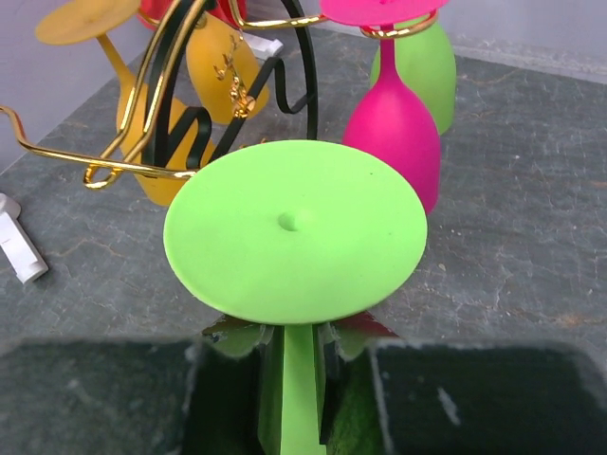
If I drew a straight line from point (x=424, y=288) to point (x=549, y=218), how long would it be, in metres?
0.159 metres
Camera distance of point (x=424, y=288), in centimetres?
38.7 centimetres
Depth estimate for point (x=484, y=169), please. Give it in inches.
17.6 inches
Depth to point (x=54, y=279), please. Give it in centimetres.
49.5 centimetres
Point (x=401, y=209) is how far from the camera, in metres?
0.109 metres
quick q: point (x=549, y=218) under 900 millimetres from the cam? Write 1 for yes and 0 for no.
1
